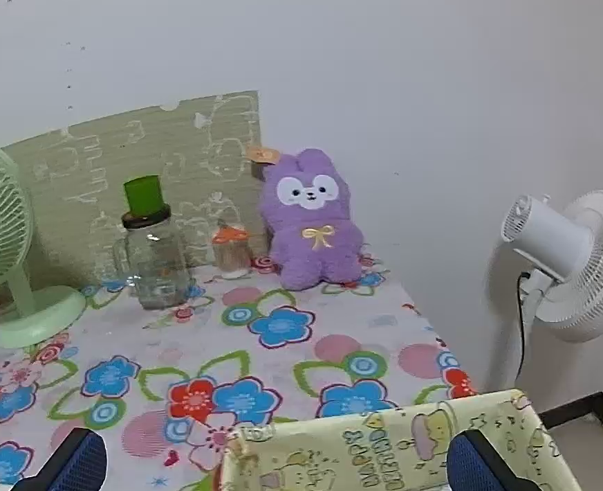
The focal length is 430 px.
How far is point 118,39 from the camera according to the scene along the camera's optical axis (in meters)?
0.578

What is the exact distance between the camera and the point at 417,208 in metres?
0.767

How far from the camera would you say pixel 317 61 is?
25.57 inches

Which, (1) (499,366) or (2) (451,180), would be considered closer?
(2) (451,180)

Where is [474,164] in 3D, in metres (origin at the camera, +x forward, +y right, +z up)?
(0.755, 0.325, 0.161)

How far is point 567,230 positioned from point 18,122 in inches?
36.94

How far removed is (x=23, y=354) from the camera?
506 mm

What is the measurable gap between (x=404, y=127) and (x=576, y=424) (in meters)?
1.141

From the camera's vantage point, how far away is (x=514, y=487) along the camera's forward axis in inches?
2.91

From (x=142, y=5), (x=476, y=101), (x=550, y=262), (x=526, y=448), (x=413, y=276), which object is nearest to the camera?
(x=526, y=448)

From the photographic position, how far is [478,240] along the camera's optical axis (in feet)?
2.664

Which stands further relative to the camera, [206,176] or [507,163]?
[507,163]

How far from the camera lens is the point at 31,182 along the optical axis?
0.624m

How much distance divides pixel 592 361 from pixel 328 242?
0.994m

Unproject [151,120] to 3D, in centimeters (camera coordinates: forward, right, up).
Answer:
(63.6, -23.5, 20.7)

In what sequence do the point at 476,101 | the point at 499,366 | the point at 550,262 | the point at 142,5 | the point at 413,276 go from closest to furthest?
the point at 142,5, the point at 550,262, the point at 476,101, the point at 413,276, the point at 499,366

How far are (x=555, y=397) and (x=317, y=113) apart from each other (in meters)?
1.043

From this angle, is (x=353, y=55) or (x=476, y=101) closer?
(x=353, y=55)

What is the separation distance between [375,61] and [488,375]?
762 millimetres

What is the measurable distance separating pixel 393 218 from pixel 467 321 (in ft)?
1.013

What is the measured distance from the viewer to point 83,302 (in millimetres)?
624

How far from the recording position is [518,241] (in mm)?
654

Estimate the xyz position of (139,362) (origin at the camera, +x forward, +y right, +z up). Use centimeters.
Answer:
(47.3, -19.5, -13.7)
